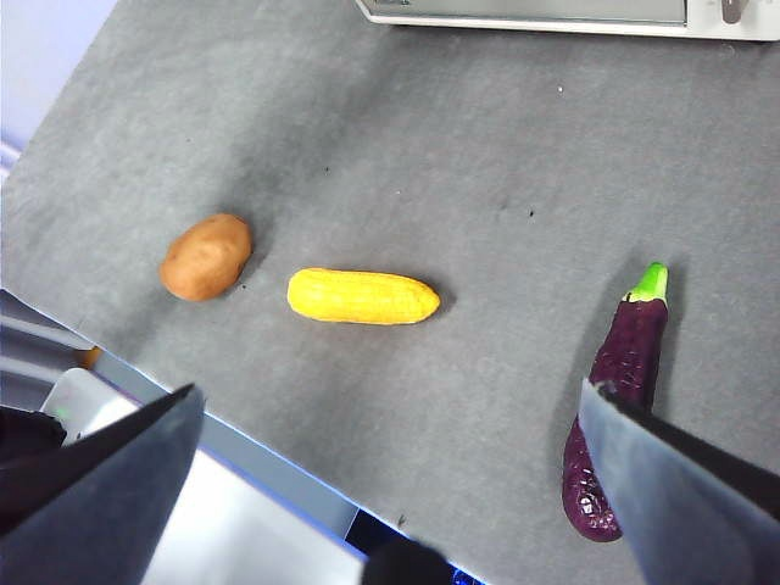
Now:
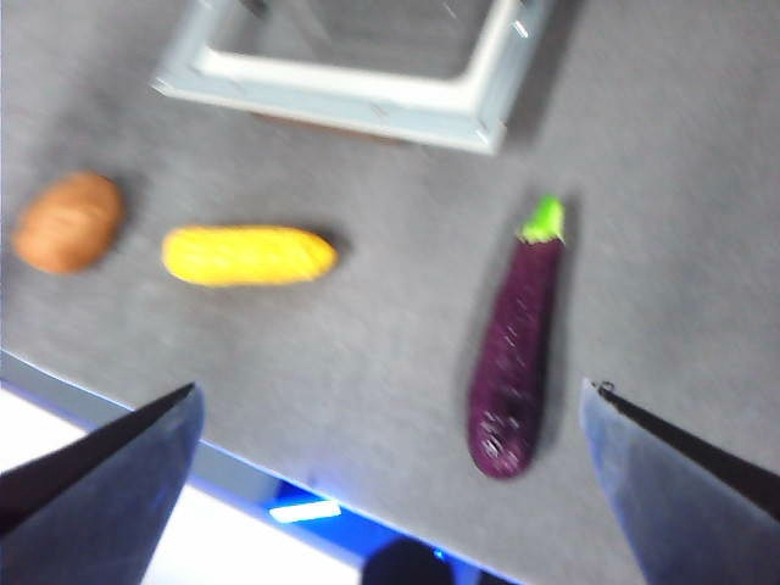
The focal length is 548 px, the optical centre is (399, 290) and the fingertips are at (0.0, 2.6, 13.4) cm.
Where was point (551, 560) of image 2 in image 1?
out of view
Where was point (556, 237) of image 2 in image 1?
[661, 301]
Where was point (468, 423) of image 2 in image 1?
[563, 479]
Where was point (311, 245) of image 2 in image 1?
[418, 291]
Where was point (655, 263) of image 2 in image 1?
[762, 339]
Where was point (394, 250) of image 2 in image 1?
[495, 303]
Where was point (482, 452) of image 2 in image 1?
[576, 511]
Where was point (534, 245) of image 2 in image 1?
[638, 307]
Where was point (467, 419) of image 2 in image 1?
[561, 476]
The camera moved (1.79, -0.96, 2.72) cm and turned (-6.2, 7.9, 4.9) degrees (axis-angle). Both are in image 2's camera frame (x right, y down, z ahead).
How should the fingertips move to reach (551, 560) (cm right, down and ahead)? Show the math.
Match in image 1: out of view, so can't triangulate
Depth by eye ≈ 32.2 cm
Right of the camera ≈ 8.8 cm
Down from the camera ≈ 15.7 cm
From the fingertips = (right, down, depth) − fingertips = (8.8, 15.7, 32.2) − (0.0, 2.6, 13.4) = (8.8, 13.1, 18.8) cm
If I closed now, would that point be between the fingertips? no
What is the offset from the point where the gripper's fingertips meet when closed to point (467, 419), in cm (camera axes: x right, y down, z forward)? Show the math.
Match in image 1: (561, 476)
Lens distortion: small
Corrected for the turn = (561, 476) rotated by (6.2, -7.9, -4.9) degrees = (490, 397)
Disparity in x = 490 − 467 = 23 px
Pixels from centre = 490 − 399 = 91 px
Depth = (focal length × move right − pixels from centre × move ahead) / disparity = (548 × 1.79 − 91 × 2.72) / 23 = (980.92 − 247.52) / 23 = 733.4 / 23 = 31.9 cm
Right of the camera = (x − centre x) × depth / focal length = (467 − 399) × 31.9 / 548 = 4.0 cm
Down from the camera = (y − centre y) × depth / focal length = (419 − 290) × 31.9 / 548 = 7.5 cm
From the fingertips = (right, down, depth) − fingertips = (4.0, 7.5, 31.9) − (0.0, 2.6, 13.4) = (4.0, 4.9, 18.5) cm
If I closed now, would that point be between the fingertips? no
